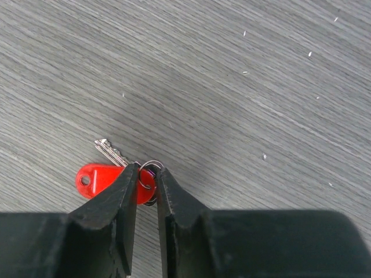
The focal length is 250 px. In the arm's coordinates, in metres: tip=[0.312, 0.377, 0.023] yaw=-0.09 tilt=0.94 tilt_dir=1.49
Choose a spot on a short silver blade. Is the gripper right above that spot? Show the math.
Short silver blade: pixel (110, 150)
Spot straight below the gripper: (146, 172)
Offset right in the picture ≈ -0.022 m
Offset up in the picture ≈ 0.013 m
Picture right, in the arm's axes = (cos(yaw), sin(yaw)) = (cos(-0.09), sin(-0.09)) = (0.996, -0.090)
Picture up, in the arm's axes = (-sin(yaw), cos(yaw)) = (0.090, 0.996)
Move = offset right × picture right + offset up × picture up = -0.022 × (0.996, -0.090) + 0.013 × (0.090, 0.996) = (-0.021, 0.015) m
New position = tip + move = (0.312, 0.377) + (-0.021, 0.015) = (0.291, 0.392) m
Length of the move = √((-0.021)² + 0.015²) = 0.026 m
Lined up (within 0.02 m)? 0.026 ≥ 0.02, so no
